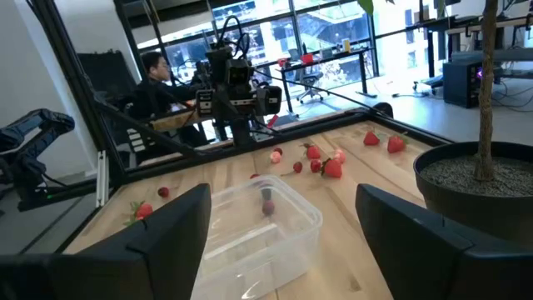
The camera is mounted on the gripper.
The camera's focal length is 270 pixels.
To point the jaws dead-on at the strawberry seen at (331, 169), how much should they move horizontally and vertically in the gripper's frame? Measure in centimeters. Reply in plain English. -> In the end effector's frame, pointing the fingers straight at the strawberry seen at (331, 169) calls for a shift of 11.3 centimeters right and 15.7 centimeters down.
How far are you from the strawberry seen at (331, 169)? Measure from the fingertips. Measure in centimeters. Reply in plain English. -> The distance from the fingertips to the strawberry seen at (331, 169) is 41.5 centimeters.
